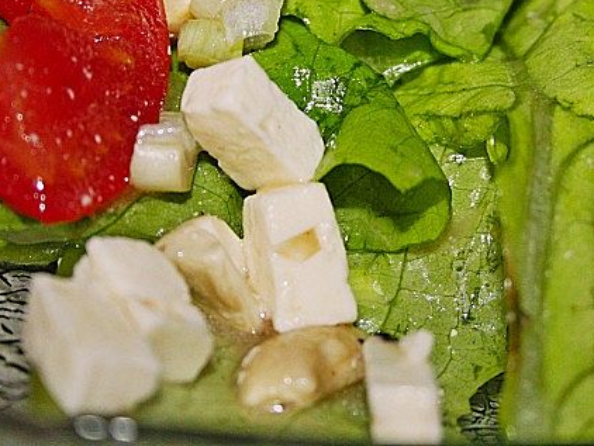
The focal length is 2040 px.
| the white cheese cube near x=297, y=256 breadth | 11 mm |
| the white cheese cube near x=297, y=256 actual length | 16 mm |
